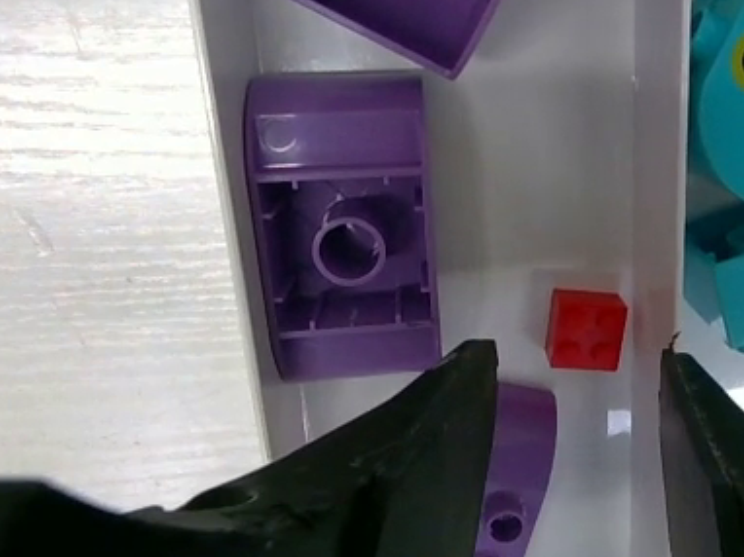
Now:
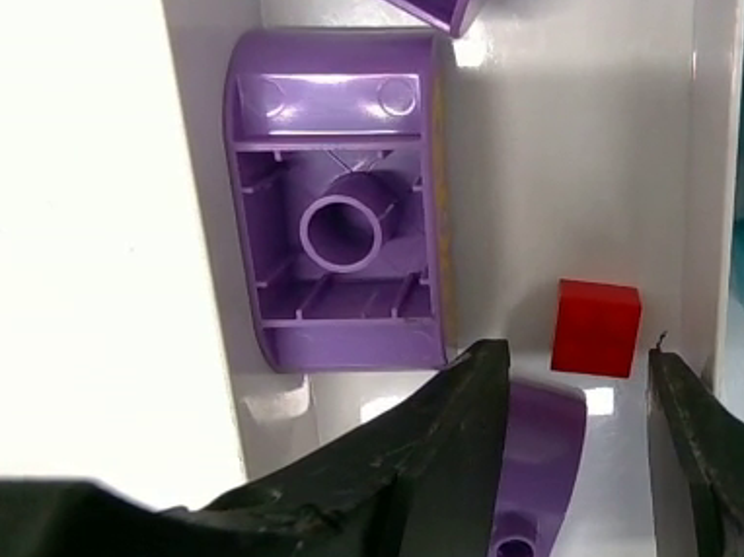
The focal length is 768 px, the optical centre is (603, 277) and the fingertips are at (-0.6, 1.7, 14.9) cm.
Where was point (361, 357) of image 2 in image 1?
[366, 361]
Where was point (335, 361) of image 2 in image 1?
[342, 366]
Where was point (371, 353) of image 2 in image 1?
[375, 357]
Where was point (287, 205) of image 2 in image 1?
[292, 229]
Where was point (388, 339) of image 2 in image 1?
[392, 344]
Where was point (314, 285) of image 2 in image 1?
[316, 301]
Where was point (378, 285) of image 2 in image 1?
[373, 297]
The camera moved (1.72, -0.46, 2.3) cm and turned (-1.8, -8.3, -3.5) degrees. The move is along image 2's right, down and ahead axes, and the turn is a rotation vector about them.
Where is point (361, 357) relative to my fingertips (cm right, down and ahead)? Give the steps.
Same point in image 1: (366, 361)
Lens distortion: small
Corrected for the turn = (366, 361) rotated by (1.8, 8.3, 3.5) degrees = (480, 323)
Shift in x = 480 − 361 = 119 px
Pixels from centre = 480 − 603 = -123 px
Depth = (focal length × move right − pixels from centre × move ahead) ÷ shift = (768 × 1.72 − (-123) × 2.3) ÷ 119 = (1320.96 − (-282.9)) ÷ 119 = 1603.86 ÷ 119 = 13.5 cm
Right of the camera = (x − centre x) × depth ÷ focal length = (361 − 603) × 13.5 ÷ 768 = -4.3 cm
Down from the camera = (y − centre y) × depth ÷ focal length = (357 − 277) × 13.5 ÷ 768 = 1.4 cm
Offset = (right, down, depth) − fingertips = (-4.3, 1.4, 13.5) − (-0.6, 1.7, 14.9) = (-3.7, -0.3, -1.4) cm
If I closed now, would that point be between the fingertips? maybe
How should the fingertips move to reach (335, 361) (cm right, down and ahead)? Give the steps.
Same point in image 1: (342, 366)
Lens distortion: small
Corrected for the turn = (342, 366) rotated by (1.8, 8.3, 3.5) degrees = (458, 327)
Shift in x = 458 − 335 = 123 px
Pixels from centre = 458 − 603 = -145 px
Depth = (focal length × move right − pixels from centre × move ahead) ÷ shift = (768 × 1.72 − (-145) × 2.3) ÷ 123 = (1320.96 − (-333.5)) ÷ 123 = 1654.46 ÷ 123 = 13.5 cm
Right of the camera = (x − centre x) × depth ÷ focal length = (335 − 603) × 13.5 ÷ 768 = -4.7 cm
Down from the camera = (y − centre y) × depth ÷ focal length = (361 − 277) × 13.5 ÷ 768 = 1.5 cm
Offset = (right, down, depth) − fingertips = (-4.7, 1.5, 13.5) − (-0.6, 1.7, 14.9) = (-4.1, -0.2, -1.4) cm
If I closed now, would that point be between the fingertips? maybe
